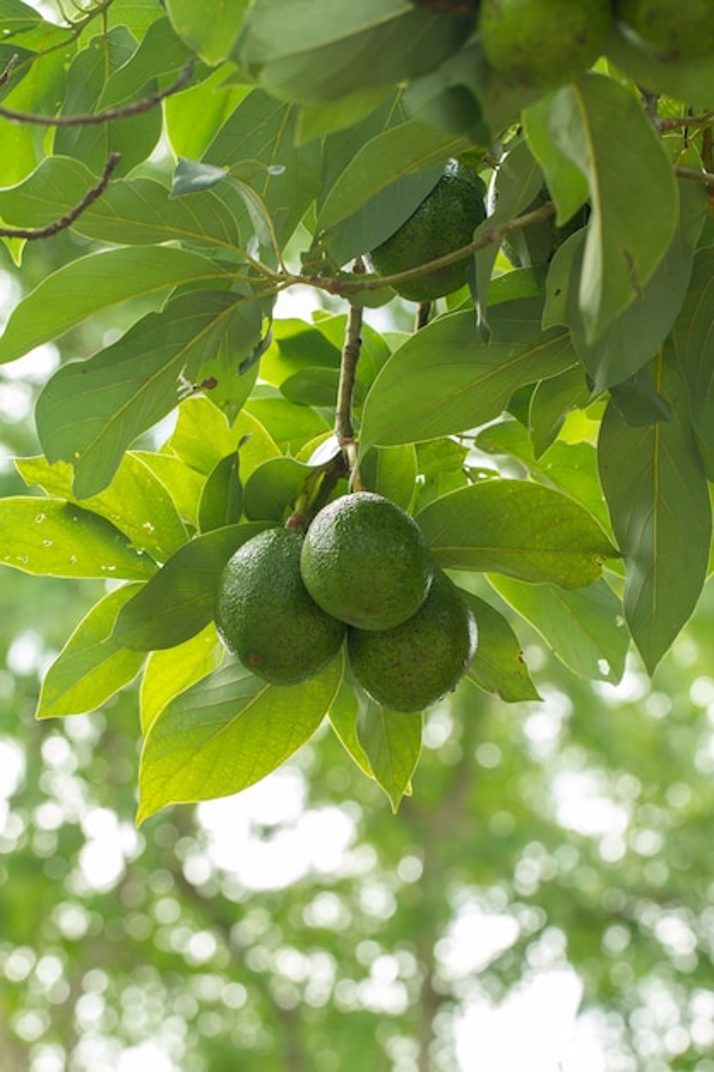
The green avocado at (435, 235) is at a depth of 1192 millimeters.
The shaded leaf at (461, 374) has a depth from the camera of 1204 millimeters.
Looking through the camera, the avocado fruit cluster at (350, 605) is about 1147 millimeters away.
